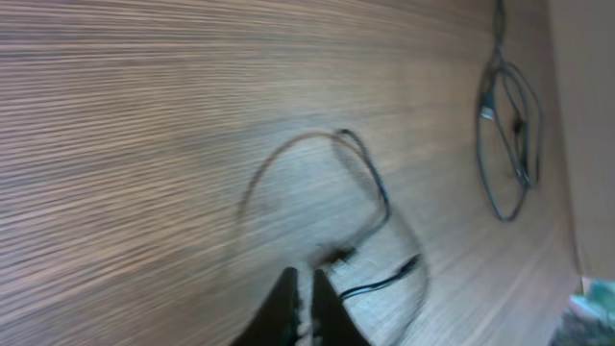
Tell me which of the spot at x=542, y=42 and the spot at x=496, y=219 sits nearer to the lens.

Looking at the spot at x=542, y=42 and the spot at x=496, y=219, the camera sits closer to the spot at x=496, y=219.

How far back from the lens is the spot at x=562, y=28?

Along the camera's viewing axis, the spot at x=562, y=28 is 62.5 cm out.

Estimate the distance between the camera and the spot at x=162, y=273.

The distance between the lens and the spot at x=162, y=273 is 16.2 cm.

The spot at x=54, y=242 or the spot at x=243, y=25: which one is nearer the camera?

Looking at the spot at x=54, y=242 and the spot at x=243, y=25, the camera sits closer to the spot at x=54, y=242.

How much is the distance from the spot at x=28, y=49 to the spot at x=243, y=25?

The 3D distance between the spot at x=28, y=49 and the spot at x=243, y=25 comes to 11.0 cm.

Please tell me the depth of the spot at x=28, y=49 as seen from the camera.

Seen from the camera, the spot at x=28, y=49 lies at a depth of 13.3 cm.

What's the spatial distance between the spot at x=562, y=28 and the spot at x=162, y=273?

The direct distance between the spot at x=562, y=28 and the spot at x=162, y=273 works out to 82.8 cm.

